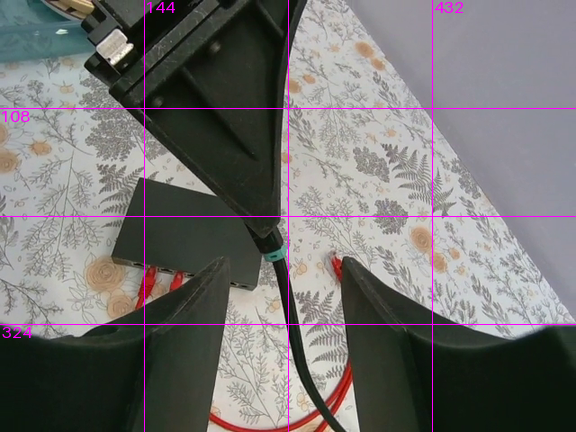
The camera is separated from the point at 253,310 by 16.2 inches.
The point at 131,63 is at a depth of 4.6 inches.
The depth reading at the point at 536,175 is 21.7 inches.
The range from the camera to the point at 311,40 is 25.2 inches.
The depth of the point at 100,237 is 15.5 inches.
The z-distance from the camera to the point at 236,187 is 6.0 inches.
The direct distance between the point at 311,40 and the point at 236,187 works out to 22.9 inches.
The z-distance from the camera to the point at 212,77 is 5.3 inches.
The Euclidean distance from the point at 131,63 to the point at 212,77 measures 1.2 inches.
